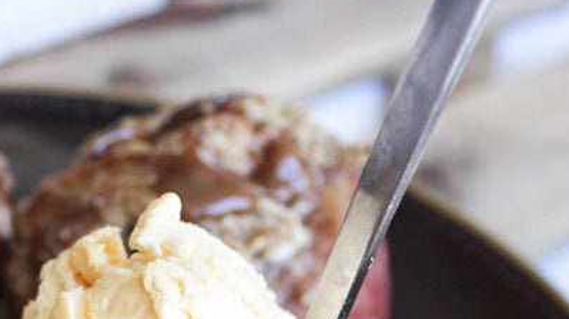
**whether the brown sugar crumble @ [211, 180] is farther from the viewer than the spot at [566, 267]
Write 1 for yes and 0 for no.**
0

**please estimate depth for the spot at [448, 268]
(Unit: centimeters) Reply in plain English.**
Roughly 42.2 centimeters.

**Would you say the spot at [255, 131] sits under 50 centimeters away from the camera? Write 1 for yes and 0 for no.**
1

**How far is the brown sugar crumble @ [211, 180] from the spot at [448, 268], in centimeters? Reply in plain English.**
~9.3 centimeters

